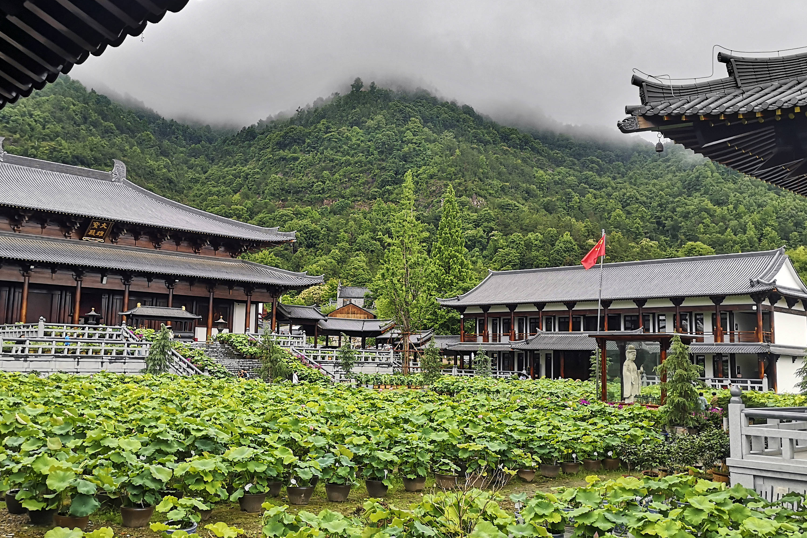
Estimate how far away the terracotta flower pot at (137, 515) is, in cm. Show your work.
Endpoints: (120, 509), (154, 508)
True size ≈ 31.5 cm
Size in the image = √((154 - 120)² + (509 - 508)²) = 34 px
Focal length ≈ 700 px
Depth = focal length · true size / size in the image = 700 · 31.5 / 34 = 648.5 cm
